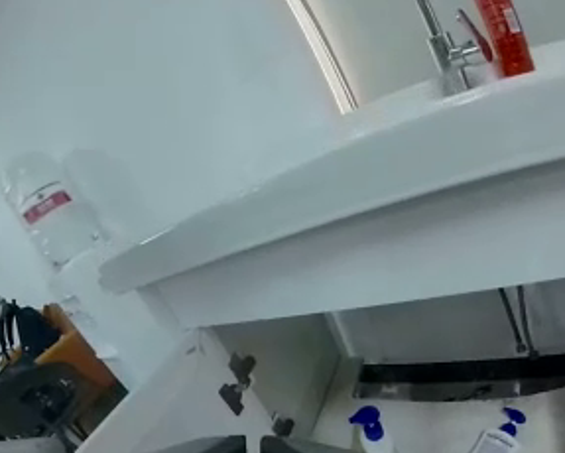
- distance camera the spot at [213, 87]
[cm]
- Estimated at 77.4 cm.
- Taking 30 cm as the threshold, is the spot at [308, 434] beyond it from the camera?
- yes
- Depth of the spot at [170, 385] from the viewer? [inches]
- Roughly 13.1 in from the viewpoint.
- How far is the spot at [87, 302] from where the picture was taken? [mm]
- Approximately 986 mm.
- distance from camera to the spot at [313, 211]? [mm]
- It's 219 mm away.
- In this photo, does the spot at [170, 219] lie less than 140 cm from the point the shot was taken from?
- yes
